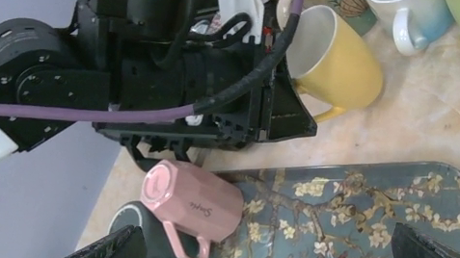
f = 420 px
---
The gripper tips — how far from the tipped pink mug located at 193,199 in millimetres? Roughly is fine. About 343mm.
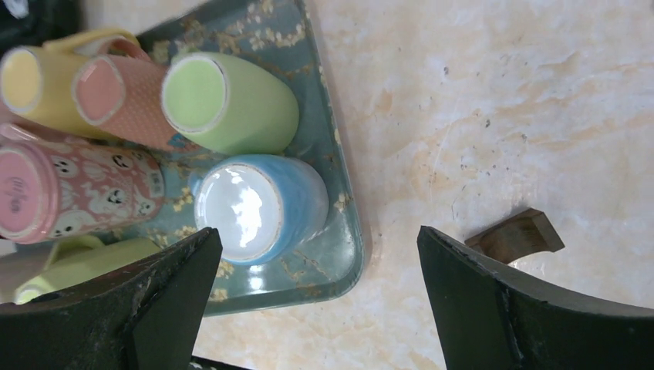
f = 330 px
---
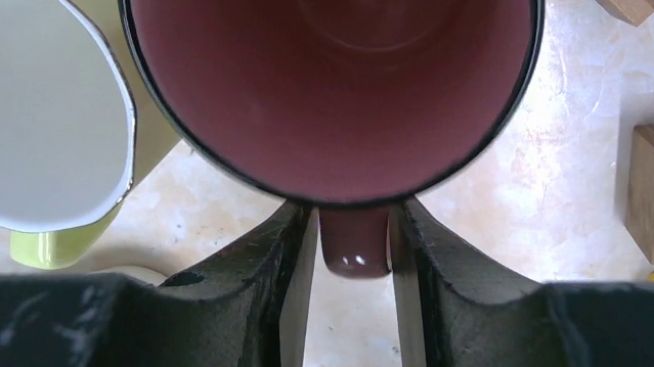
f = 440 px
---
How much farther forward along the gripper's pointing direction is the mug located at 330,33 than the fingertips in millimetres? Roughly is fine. Around 58mm forward.
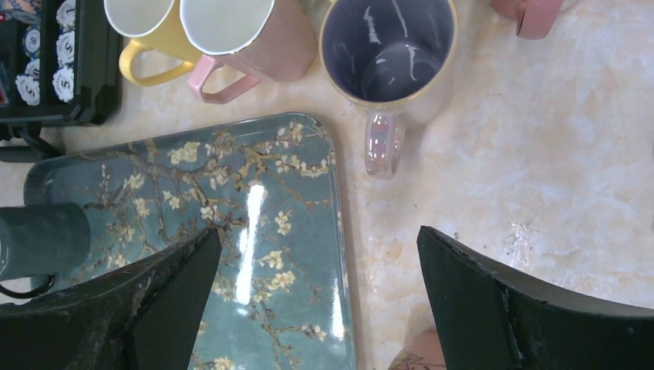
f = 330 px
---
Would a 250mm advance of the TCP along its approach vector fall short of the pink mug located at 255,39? no
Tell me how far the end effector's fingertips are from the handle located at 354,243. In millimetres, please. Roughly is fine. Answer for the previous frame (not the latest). About 27mm.
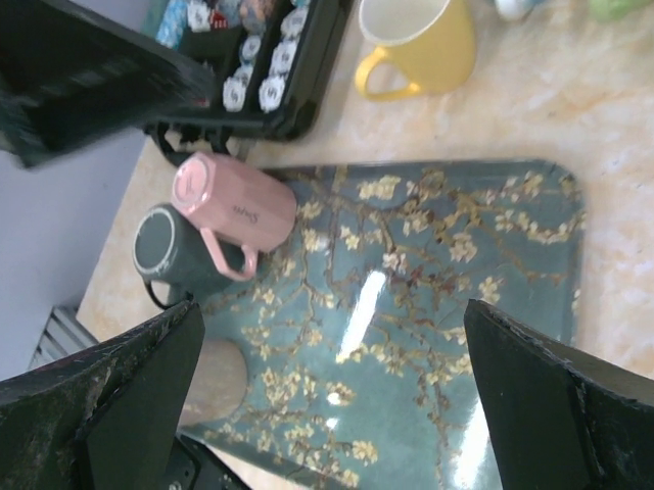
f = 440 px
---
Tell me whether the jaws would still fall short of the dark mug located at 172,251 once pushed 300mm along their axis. no
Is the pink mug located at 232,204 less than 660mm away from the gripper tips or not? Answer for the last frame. yes
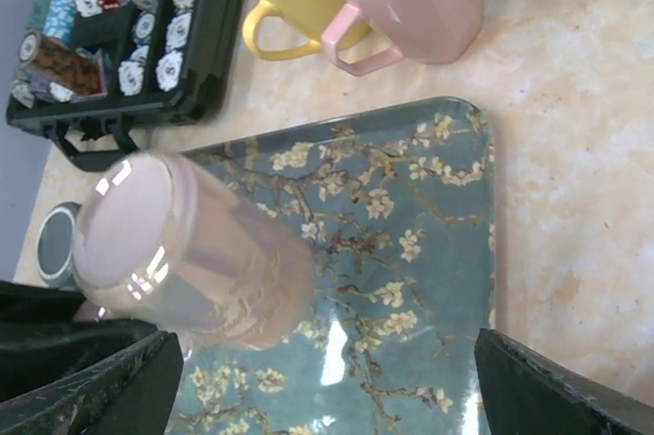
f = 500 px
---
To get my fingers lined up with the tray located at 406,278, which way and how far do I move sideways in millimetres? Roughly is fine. My estimate is 55mm to the right.
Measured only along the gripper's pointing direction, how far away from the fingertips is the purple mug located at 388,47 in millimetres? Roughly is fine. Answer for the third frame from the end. About 212mm.
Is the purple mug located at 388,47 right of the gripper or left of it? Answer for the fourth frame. Right for the purple mug located at 388,47.
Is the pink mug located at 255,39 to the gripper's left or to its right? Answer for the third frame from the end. Hmm, left.
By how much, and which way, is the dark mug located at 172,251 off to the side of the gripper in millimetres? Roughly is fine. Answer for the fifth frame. Best guess: 168mm to the left.
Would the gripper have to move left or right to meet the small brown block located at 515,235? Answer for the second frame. Pretty sure it's right.
